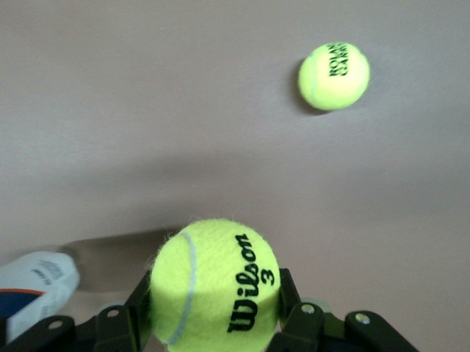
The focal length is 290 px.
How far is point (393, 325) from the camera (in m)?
0.377
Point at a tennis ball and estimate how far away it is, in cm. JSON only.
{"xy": [216, 278], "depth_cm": 11.5}
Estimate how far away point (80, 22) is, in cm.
33.0
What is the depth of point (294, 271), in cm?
36.9
